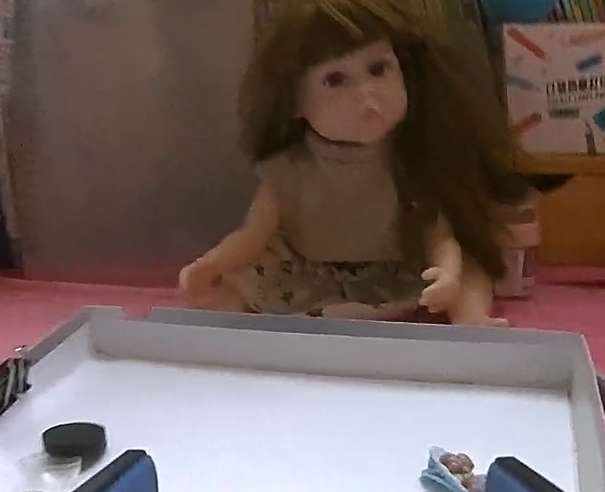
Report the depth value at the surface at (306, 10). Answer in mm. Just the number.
385

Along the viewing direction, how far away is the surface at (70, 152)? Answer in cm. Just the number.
55

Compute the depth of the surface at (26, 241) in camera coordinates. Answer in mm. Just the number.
571

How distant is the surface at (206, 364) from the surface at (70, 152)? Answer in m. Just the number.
0.26

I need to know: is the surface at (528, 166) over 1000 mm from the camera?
nope

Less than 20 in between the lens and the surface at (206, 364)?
yep

